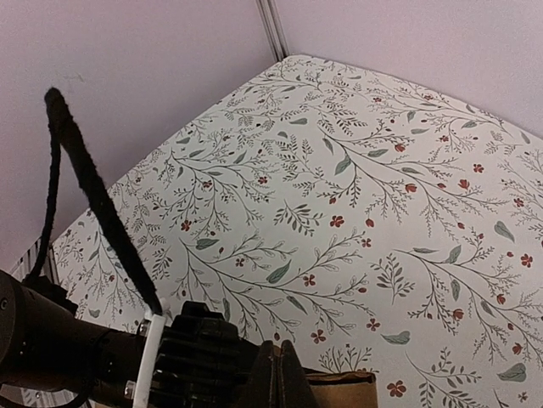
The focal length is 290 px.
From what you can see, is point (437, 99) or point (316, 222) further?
point (437, 99)

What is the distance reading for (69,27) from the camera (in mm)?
363

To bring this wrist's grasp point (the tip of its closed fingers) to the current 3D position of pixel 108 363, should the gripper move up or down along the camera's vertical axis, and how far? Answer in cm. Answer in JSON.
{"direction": "down", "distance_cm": 4.7}

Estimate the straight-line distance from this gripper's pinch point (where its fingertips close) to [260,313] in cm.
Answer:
21.0

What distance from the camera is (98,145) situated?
1.685 ft

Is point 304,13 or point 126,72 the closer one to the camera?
point 126,72

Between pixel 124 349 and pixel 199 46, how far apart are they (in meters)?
0.593

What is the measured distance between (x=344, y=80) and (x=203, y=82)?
12.23 inches

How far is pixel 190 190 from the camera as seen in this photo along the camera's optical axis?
0.440 meters

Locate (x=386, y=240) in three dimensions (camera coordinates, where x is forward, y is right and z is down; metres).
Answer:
(0.304, 0.127, 0.042)

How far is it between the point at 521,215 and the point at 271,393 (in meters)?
0.365

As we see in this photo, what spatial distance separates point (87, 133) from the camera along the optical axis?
48.6 centimetres

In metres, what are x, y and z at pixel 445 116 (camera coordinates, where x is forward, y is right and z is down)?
(0.394, 0.276, -0.136)

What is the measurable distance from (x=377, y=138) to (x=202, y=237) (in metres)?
0.288

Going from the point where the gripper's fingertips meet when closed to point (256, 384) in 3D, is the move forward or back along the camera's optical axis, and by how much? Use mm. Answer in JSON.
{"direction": "back", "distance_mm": 28}

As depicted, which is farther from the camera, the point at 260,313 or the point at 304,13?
the point at 304,13

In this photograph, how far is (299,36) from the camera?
60.9 centimetres

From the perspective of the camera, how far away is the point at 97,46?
0.416 meters

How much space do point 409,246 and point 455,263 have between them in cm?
5.6

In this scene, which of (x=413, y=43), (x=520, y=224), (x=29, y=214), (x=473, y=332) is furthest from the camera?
(x=29, y=214)

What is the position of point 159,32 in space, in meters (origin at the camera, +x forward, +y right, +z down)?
(0.482, -0.226, -0.339)

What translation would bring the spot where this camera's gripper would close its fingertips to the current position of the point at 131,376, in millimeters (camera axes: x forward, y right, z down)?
(43, -85, 50)

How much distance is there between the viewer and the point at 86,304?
35.5cm

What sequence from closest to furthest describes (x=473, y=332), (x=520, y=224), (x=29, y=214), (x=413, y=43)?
(x=473, y=332) → (x=520, y=224) → (x=413, y=43) → (x=29, y=214)

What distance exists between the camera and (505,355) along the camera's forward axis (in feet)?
0.613

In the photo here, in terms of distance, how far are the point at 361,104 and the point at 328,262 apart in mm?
294

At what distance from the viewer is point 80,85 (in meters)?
0.432
